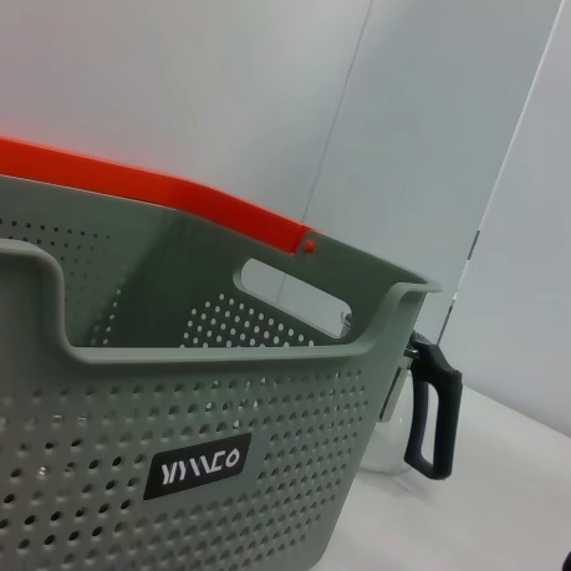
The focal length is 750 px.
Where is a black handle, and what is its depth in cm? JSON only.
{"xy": [431, 368], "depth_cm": 62.4}
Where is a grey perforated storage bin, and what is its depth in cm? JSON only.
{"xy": [86, 322], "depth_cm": 57.1}
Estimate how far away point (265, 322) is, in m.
0.556
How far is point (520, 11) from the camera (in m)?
0.937
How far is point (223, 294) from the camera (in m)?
0.579
